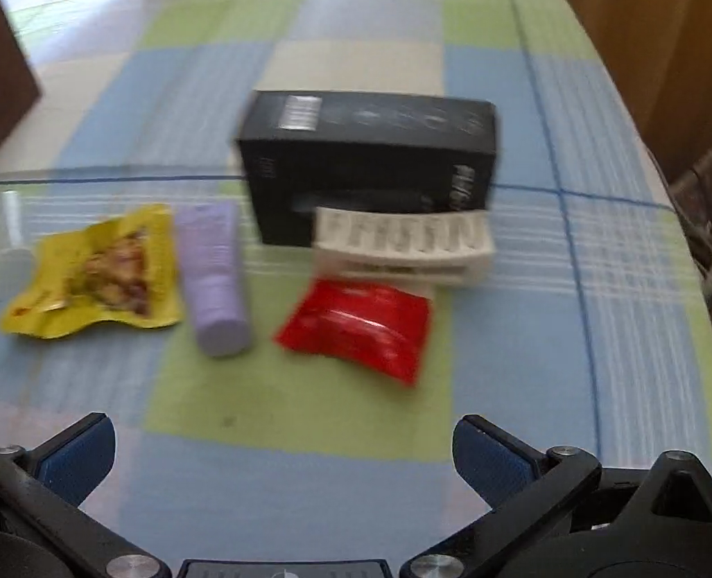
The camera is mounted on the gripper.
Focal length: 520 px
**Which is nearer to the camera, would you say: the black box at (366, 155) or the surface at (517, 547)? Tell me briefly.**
Pretty sure it's the surface at (517, 547).

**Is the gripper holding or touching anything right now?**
No, the gripper isn't holding anything.

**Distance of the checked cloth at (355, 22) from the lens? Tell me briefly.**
Its depth is about 435 millimetres.

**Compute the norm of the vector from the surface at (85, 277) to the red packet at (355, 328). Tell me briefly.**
Just about 157 millimetres.

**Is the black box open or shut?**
It looks shut.

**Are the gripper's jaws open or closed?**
The gripper is open, with its jaws spread wide apart.

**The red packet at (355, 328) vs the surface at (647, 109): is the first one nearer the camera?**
yes

